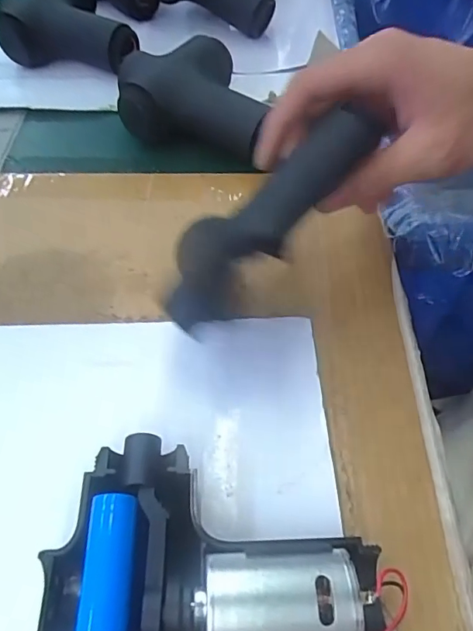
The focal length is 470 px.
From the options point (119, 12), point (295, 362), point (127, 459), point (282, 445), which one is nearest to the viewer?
point (127, 459)

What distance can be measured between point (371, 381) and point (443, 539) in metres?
0.085

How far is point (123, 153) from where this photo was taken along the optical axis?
1.258 ft

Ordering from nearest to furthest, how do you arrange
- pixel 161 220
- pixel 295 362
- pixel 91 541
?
pixel 91 541 < pixel 295 362 < pixel 161 220

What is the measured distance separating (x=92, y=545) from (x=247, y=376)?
0.381ft

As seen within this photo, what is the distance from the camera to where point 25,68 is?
0.447m

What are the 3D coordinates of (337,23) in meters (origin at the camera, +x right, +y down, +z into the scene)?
(0.107, -0.309, 0.488)

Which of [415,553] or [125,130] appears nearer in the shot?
[415,553]

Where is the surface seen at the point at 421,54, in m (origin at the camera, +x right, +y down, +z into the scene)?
(0.091, -0.128, 0.226)

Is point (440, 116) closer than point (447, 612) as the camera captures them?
No

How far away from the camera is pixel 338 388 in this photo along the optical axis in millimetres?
263

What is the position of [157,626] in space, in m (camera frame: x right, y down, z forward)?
(-0.030, 0.116, 0.176)

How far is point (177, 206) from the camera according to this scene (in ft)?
1.120

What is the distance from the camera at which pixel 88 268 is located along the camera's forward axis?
0.311 m

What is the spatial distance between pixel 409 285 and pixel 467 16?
434 mm

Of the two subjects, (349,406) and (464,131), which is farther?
(349,406)

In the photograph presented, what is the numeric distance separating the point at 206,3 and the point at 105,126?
187 mm

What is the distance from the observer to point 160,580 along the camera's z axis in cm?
18.7

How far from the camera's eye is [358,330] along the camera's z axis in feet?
0.958

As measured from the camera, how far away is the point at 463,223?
0.319 m

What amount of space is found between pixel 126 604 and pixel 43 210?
26.9 cm

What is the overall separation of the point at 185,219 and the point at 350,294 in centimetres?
12.7

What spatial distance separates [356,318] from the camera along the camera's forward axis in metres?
0.298
